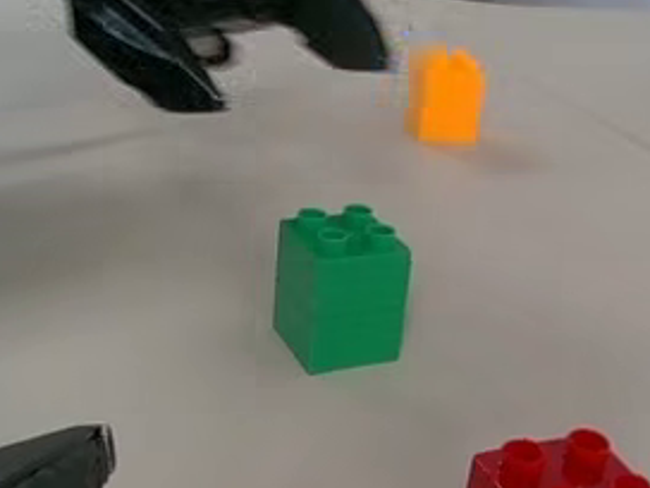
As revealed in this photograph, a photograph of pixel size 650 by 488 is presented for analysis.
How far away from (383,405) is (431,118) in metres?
0.247

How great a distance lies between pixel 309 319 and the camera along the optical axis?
11.11 inches

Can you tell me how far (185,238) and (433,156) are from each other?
0.534ft

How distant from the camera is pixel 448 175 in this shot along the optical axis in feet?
1.483

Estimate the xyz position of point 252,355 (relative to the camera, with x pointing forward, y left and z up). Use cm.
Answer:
(29.4, 2.2, -3.5)

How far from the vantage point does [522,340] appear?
0.312m

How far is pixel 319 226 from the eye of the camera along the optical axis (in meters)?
0.290

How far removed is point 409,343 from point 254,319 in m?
0.052

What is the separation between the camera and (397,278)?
28.5 cm

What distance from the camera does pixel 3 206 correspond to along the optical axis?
37.5 cm

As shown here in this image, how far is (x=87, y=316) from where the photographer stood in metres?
0.309

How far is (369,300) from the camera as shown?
284 millimetres

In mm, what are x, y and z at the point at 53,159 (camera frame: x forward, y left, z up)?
(422, 116, 35)

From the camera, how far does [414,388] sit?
0.282m

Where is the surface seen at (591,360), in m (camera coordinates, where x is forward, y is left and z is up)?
(0.302, -0.087, -0.038)

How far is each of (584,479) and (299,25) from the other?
256mm

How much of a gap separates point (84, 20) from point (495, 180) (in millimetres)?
194

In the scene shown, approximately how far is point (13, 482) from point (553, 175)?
0.414 metres
